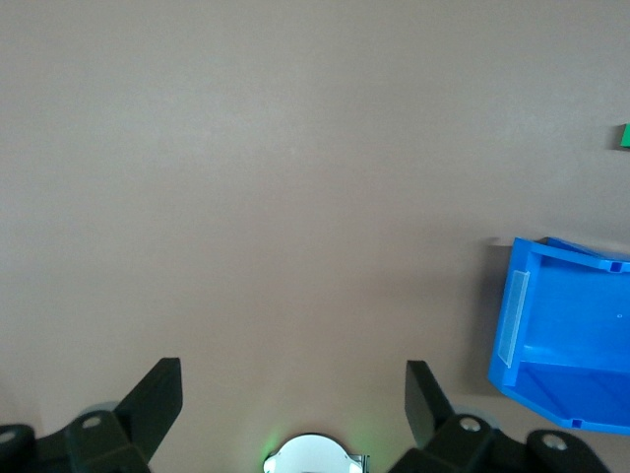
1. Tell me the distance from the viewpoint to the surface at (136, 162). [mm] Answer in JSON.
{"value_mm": 644}
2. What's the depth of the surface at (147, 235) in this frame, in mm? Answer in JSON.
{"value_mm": 667}
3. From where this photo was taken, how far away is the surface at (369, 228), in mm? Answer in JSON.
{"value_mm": 636}
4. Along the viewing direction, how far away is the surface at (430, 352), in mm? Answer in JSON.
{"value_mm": 669}
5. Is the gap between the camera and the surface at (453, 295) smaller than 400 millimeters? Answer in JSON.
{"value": false}
